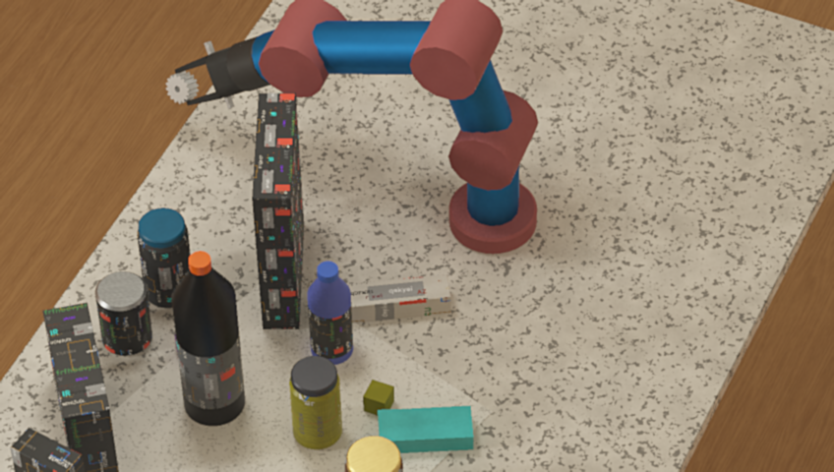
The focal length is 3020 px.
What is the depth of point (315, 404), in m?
4.16
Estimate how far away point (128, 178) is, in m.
5.58
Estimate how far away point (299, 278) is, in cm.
438.6
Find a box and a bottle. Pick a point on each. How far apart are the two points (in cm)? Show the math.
Box: at (81, 386), depth ≈ 412.9 cm
Bottle: at (208, 344), depth ≈ 413.5 cm
Offset across the image ≈ 18.4 cm
Depth offset = 413.5 - 412.9 = 0.6 cm
Distance = √(offset across the image² + depth offset²) = √(18.4² + 0.6²) = 18.4 cm
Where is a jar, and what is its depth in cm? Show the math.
Location: (316, 402)
Edges: (291, 404), (340, 401)
Apparent size = √((340 - 291)² + (404 - 401)²) = 49 px
Physical size ≈ 6.8 cm
Distance = focal length · physical size / apparent size = 3020 · 6.8 / 49 = 419.1 cm
